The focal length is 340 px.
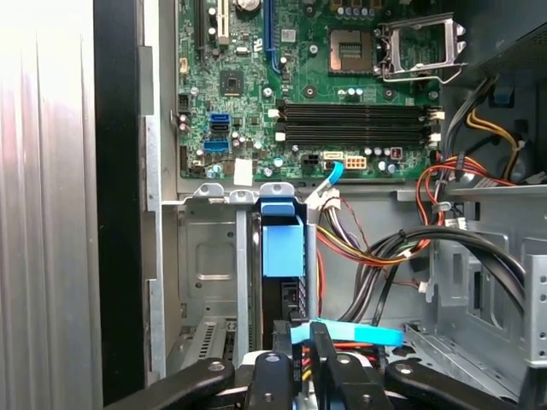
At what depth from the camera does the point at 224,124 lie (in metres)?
0.304

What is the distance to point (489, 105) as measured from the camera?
33.7cm

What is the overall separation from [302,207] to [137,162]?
83mm

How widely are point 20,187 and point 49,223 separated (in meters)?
0.043

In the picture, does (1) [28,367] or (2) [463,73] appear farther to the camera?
(1) [28,367]

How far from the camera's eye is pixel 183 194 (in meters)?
0.313

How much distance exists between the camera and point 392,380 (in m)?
0.104

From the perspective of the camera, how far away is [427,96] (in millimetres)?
322

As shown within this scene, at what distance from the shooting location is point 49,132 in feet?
1.044

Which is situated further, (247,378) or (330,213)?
(330,213)

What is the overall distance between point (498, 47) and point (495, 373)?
0.814ft

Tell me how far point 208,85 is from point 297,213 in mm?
188

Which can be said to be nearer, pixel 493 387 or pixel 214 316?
pixel 493 387

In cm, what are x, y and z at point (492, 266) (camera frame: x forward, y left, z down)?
(23.0, -15.1, 4.0)

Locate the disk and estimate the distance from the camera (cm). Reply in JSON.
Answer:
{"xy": [282, 300], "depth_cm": 17.8}

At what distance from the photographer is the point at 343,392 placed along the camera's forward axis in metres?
0.090

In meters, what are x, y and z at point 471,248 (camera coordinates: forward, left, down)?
(0.249, -0.147, 0.030)

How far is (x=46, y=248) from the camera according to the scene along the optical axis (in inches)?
12.67
